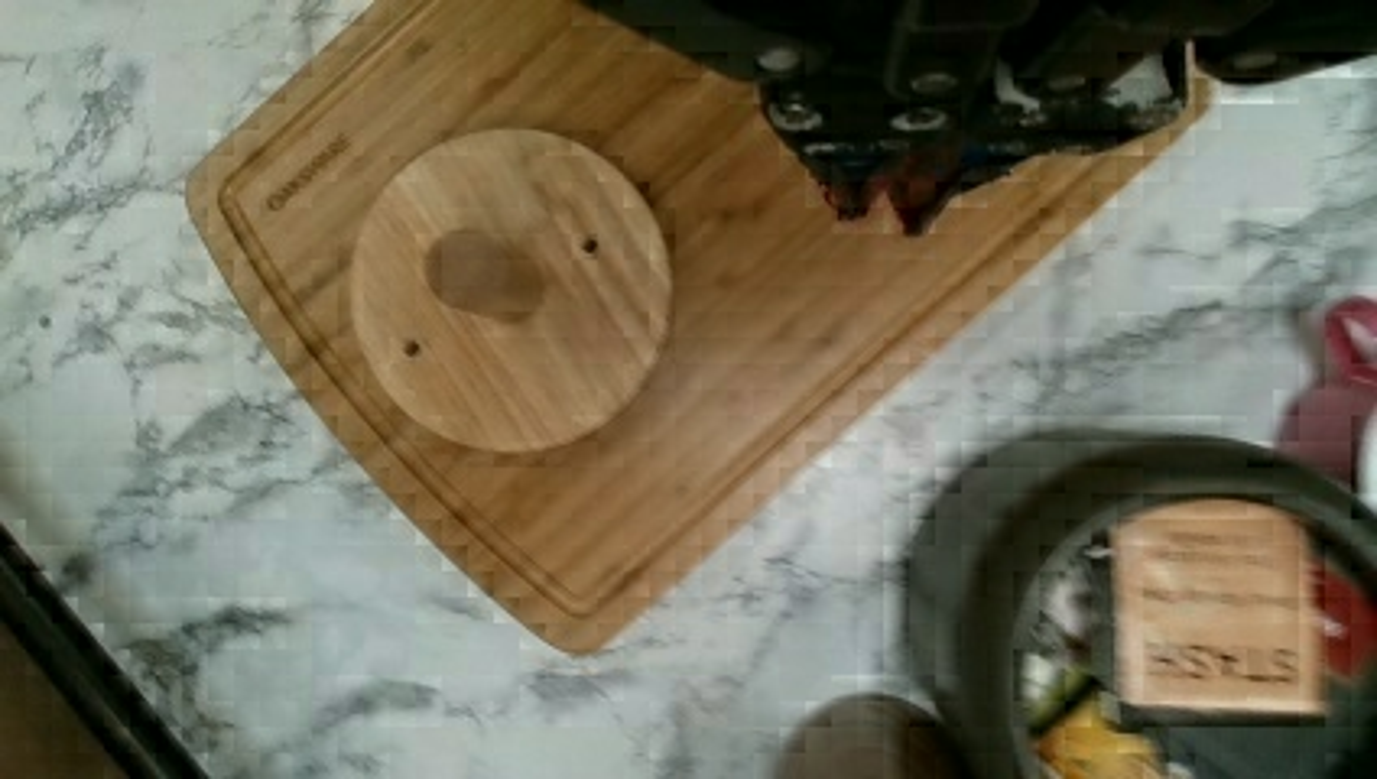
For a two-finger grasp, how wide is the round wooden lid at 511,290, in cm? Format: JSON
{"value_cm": 14.1}
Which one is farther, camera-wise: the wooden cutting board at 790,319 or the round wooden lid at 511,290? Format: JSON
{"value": "wooden cutting board"}
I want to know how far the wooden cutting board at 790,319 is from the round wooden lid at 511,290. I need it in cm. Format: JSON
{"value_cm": 13.2}
